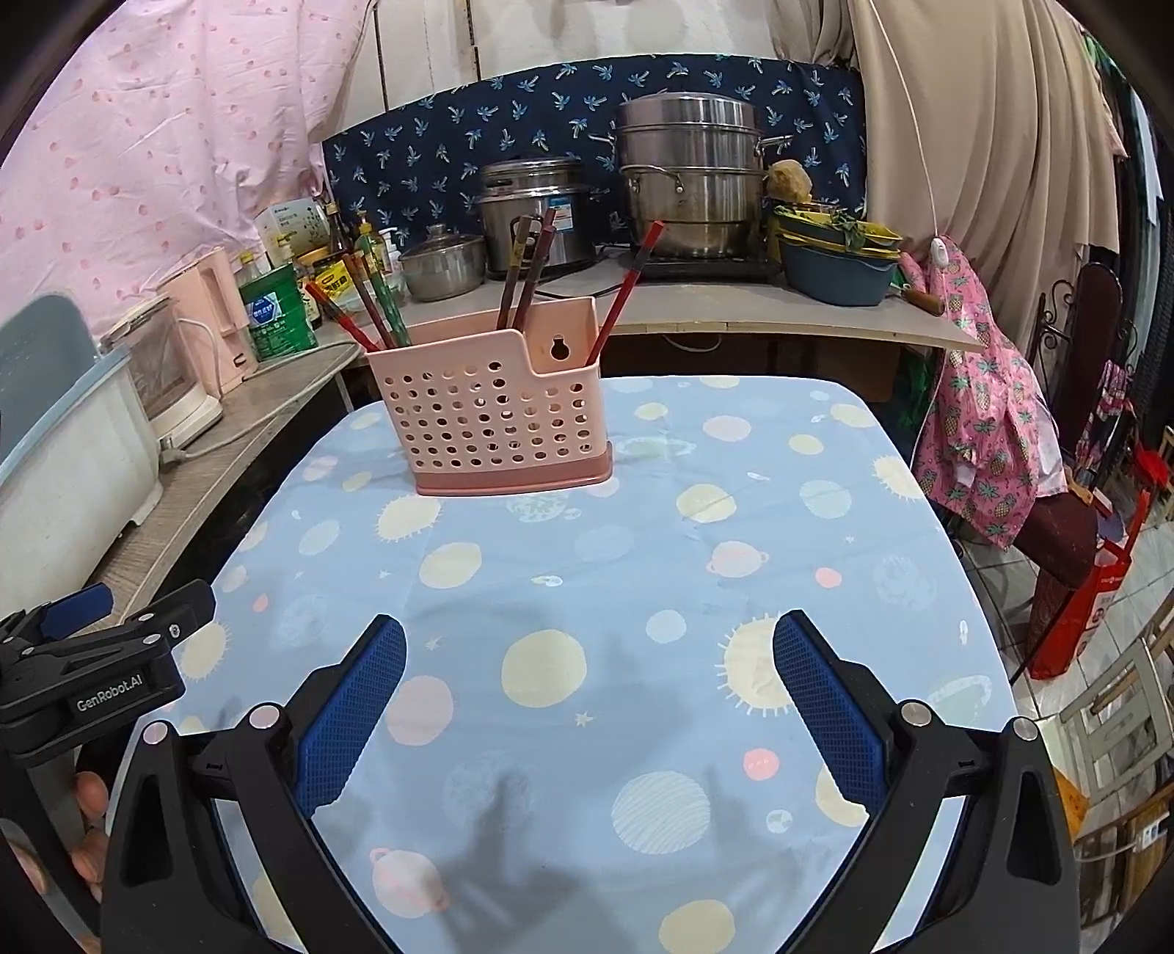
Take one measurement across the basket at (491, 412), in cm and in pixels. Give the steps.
Real span: about 15.9 cm
Opposite edges: (480, 312), (499, 493)
Apparent span = sqrt((499 - 480)^2 + (493 - 312)^2) = 182 px
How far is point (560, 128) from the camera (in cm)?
83.8
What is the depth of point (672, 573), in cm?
30.4
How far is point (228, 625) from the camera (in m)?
0.30
